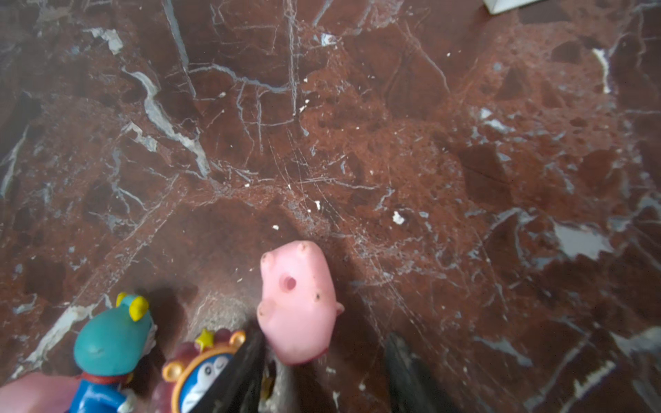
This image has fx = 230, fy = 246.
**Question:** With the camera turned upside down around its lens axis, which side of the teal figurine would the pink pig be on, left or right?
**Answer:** left

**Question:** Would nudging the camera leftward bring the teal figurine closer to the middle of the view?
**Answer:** yes

